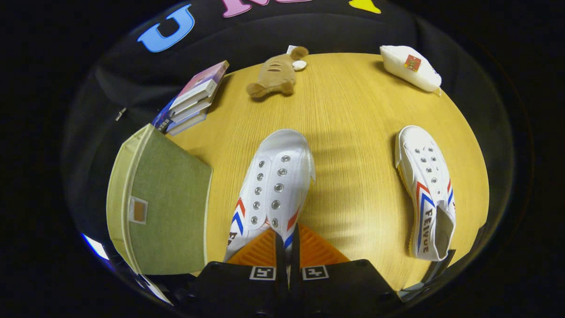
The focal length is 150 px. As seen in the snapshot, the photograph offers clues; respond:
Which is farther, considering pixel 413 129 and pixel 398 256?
pixel 413 129

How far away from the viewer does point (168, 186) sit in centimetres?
19.6

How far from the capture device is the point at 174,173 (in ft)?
0.696

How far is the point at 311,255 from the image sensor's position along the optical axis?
0.277ft

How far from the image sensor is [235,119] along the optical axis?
37.9 centimetres

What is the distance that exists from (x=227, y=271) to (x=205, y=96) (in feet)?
1.438

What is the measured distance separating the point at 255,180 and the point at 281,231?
0.217ft

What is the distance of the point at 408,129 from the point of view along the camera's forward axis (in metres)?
0.188

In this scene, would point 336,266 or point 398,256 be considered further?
point 398,256

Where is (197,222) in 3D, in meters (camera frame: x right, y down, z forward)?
(-0.165, 0.137, 0.242)

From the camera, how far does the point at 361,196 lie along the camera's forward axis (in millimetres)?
205

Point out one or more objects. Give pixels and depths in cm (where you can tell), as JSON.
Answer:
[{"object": "green fabric storage box", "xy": [167, 201], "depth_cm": 18.7}, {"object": "white canvas shoe", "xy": [273, 177], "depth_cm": 15.3}, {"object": "brown plush toy", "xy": [273, 76], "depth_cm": 33.4}, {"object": "white pouch", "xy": [410, 66]}, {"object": "wooden table", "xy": [356, 111], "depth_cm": 28.2}]

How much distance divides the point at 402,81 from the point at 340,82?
201mm

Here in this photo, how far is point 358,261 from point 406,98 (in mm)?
400

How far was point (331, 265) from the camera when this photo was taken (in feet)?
0.210

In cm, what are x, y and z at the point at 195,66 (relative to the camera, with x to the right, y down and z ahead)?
(-43.6, -52.9, 54.3)

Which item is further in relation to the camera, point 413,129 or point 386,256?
point 413,129

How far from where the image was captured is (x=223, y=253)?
8.61 inches
